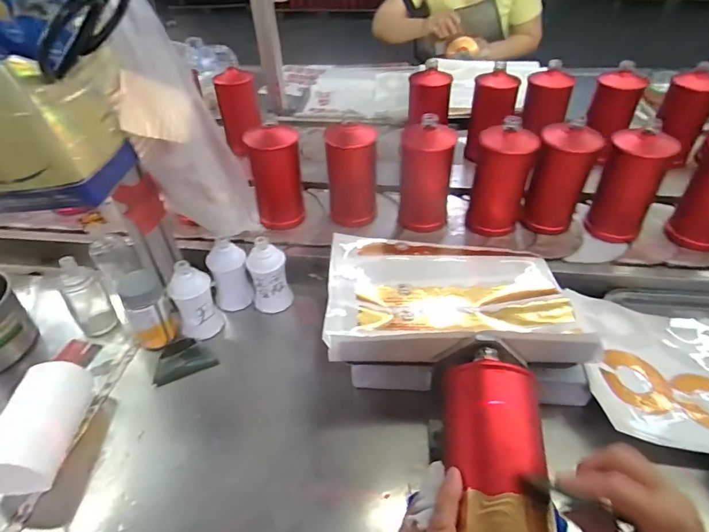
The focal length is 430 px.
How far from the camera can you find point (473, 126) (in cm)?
91.8

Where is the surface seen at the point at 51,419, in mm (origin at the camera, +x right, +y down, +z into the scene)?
(-329, 167, 473)

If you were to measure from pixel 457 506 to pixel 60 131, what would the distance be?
0.452 m

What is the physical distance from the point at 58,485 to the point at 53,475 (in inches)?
0.87

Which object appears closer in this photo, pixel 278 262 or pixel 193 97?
pixel 193 97

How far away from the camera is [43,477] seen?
45.1cm

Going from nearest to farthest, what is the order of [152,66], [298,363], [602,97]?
[152,66], [298,363], [602,97]

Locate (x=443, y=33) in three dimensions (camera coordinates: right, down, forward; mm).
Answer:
(258, -675, 1262)

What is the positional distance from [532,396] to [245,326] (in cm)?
44.3

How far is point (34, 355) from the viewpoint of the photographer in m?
0.654

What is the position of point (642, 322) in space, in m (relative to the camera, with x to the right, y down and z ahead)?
(0.399, 0.078, 0.602)

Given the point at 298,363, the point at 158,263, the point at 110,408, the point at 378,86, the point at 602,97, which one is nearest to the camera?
the point at 110,408

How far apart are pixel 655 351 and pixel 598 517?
34.5 cm

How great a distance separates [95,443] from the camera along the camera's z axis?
20.94 inches

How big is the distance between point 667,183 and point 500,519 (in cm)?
74.6

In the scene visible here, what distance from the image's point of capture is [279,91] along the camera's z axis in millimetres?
1139

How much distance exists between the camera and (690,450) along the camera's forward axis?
0.464 metres

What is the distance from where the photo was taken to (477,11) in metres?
1.408

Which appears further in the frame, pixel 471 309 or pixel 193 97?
pixel 471 309

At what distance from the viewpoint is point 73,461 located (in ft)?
1.664

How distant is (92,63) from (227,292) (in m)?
0.352

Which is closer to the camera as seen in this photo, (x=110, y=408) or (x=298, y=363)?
(x=110, y=408)

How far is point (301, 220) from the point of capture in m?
0.821
